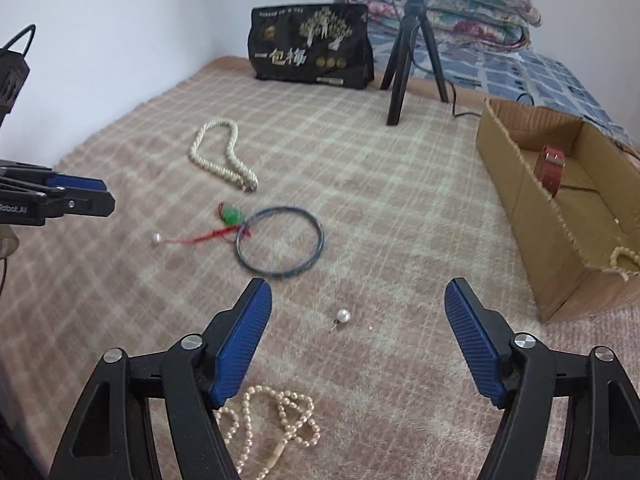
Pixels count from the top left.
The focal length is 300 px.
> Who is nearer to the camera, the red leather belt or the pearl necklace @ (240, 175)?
the red leather belt
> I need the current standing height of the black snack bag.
~12.9 centimetres
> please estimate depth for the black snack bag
~44.5 centimetres
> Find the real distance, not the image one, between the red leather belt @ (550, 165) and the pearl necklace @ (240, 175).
~30.2 centimetres
